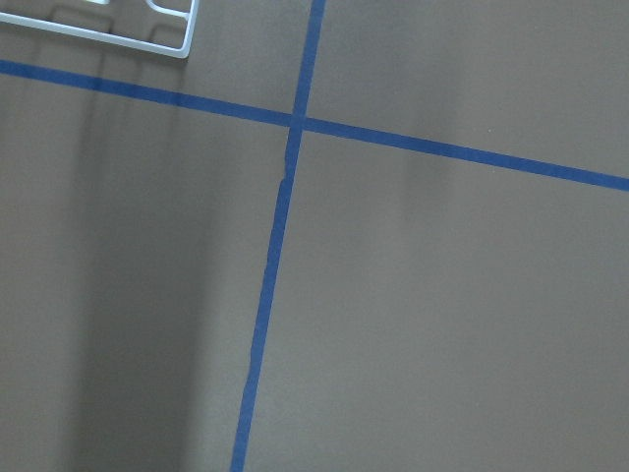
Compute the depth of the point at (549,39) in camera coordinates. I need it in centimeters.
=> I'd estimate 35.7 cm.
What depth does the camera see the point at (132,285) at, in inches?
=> 13.3 in from the camera.
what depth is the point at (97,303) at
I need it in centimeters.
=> Roughly 33.7 cm.
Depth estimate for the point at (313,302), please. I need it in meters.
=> That's 0.349 m.
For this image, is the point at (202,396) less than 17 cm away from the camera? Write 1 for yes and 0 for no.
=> 0
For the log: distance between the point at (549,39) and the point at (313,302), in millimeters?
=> It's about 278 mm.
